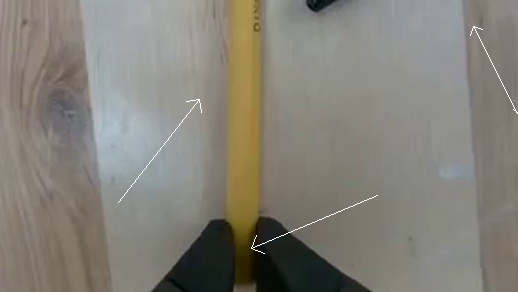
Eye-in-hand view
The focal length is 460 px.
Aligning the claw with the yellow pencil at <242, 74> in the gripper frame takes 3 millimeters to the left and 41 millimeters up.
